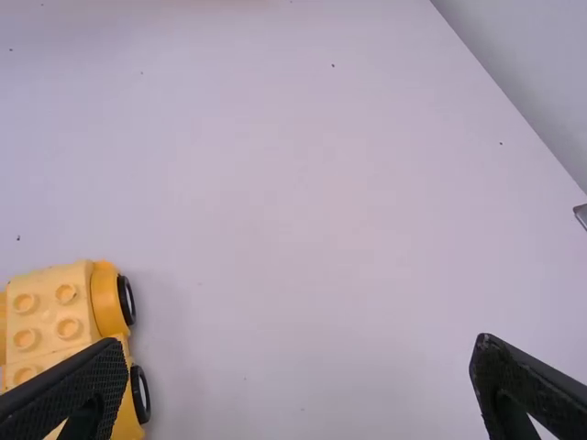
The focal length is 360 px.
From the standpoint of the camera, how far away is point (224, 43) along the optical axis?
33.3 cm

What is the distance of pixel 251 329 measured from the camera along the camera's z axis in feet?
0.690

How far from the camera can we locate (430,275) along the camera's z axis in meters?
0.251

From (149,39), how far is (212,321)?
25.9cm

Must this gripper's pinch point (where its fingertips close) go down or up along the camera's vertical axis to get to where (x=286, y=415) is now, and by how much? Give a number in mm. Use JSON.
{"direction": "down", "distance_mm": 68}

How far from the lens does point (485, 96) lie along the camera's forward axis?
37.2 centimetres

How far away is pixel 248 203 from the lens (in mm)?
252

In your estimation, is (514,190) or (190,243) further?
(514,190)

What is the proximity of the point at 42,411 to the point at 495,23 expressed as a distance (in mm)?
504

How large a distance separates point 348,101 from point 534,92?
0.694 feet

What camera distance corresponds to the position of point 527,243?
283 millimetres

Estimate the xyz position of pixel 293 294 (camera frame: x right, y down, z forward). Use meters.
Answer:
(0.000, 0.044, 0.226)

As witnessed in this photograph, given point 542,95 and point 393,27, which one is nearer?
point 542,95

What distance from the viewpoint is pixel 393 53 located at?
1.236 feet

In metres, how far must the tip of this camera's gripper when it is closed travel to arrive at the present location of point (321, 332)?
0.127

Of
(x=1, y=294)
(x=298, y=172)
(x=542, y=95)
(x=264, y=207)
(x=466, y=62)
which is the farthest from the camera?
(x=466, y=62)

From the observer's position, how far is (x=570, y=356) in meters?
0.241

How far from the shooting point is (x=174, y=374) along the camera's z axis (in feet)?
0.628

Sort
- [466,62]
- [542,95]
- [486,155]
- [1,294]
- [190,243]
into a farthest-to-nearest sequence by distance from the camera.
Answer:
1. [466,62]
2. [542,95]
3. [486,155]
4. [190,243]
5. [1,294]

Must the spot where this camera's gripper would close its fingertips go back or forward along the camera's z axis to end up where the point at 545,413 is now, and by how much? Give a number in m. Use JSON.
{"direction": "back", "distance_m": 0.028}

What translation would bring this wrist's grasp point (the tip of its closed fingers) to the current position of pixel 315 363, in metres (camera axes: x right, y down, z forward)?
(0.012, 0.046, 0.113)

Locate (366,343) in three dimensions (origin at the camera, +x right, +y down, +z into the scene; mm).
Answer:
(44, 73, 219)

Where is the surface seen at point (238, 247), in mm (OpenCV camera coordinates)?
(-37, 15, 234)

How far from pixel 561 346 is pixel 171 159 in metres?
0.301

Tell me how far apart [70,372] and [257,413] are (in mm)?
138

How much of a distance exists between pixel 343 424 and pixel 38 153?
0.259 meters

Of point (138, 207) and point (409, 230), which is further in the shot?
point (409, 230)
